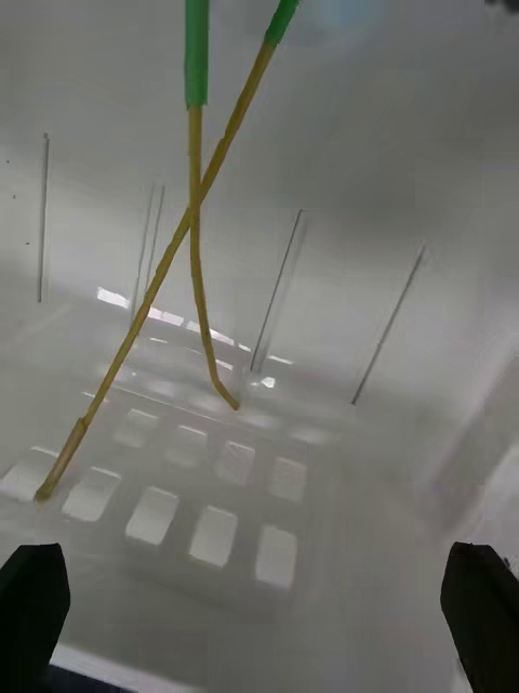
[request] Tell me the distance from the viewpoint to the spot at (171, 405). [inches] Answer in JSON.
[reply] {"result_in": 7.8}
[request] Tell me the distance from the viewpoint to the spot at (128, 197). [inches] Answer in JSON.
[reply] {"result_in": 7.0}
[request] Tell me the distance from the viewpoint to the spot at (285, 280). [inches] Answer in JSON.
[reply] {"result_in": 7.1}
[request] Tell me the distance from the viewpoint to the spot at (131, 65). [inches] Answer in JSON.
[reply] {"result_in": 6.2}
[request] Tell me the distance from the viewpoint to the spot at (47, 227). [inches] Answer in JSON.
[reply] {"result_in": 7.5}
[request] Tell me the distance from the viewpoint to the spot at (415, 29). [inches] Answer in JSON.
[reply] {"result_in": 5.4}
